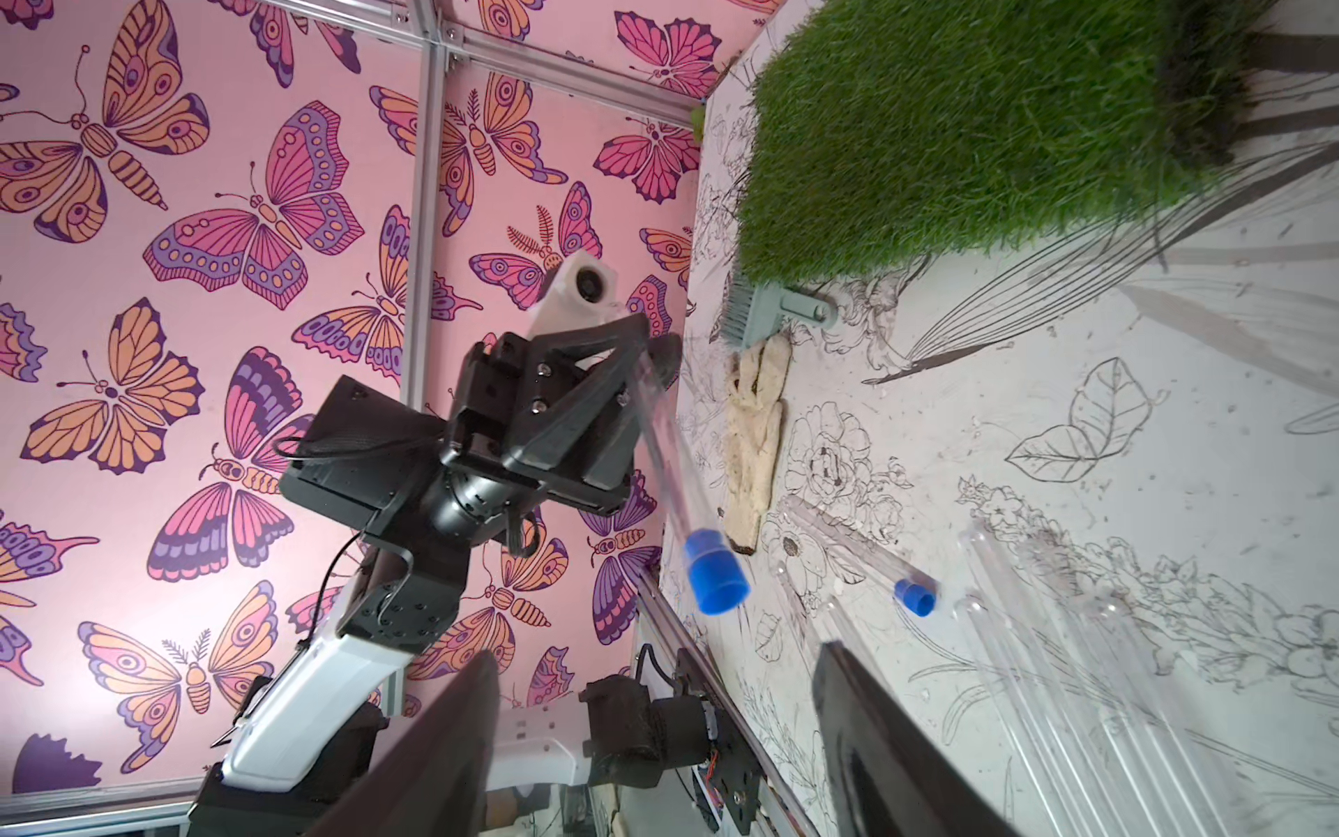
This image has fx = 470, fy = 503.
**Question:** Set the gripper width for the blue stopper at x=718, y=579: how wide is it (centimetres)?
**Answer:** About 1.4 cm

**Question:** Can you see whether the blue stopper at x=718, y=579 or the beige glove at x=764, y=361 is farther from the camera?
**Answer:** The beige glove

